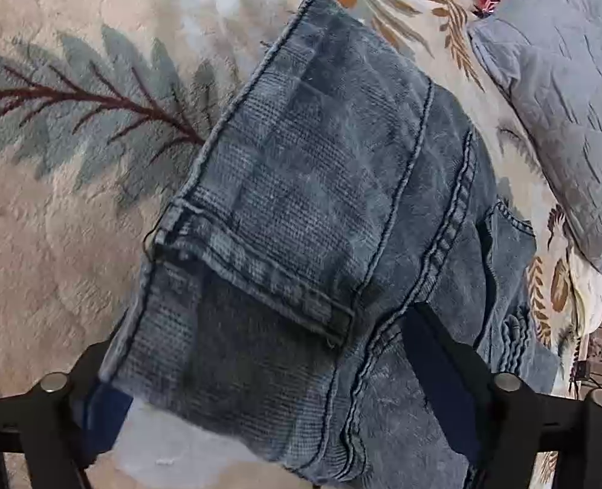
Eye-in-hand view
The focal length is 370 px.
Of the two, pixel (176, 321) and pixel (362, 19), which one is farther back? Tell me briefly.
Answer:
Pixel (362, 19), by depth.
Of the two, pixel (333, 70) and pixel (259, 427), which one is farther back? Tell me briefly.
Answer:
Pixel (333, 70), by depth.
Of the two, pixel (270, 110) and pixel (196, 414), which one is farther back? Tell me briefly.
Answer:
Pixel (270, 110), by depth.
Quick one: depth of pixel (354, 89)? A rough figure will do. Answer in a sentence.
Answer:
It's 5 inches away.
